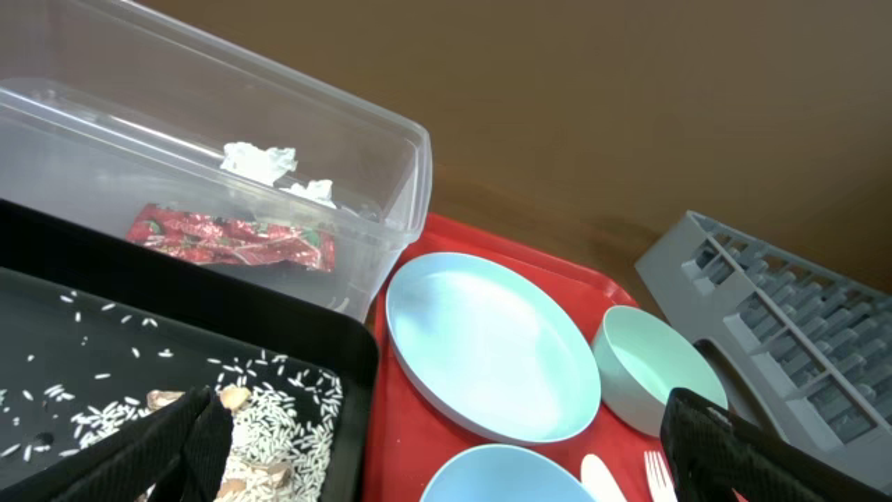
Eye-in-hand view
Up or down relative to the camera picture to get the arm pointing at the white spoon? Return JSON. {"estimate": "down"}
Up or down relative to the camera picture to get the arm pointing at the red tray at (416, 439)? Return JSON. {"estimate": "down"}
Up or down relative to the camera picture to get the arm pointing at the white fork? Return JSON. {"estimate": "down"}
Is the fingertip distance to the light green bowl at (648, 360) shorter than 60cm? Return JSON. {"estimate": true}
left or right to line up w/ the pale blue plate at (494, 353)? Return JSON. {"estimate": "right"}
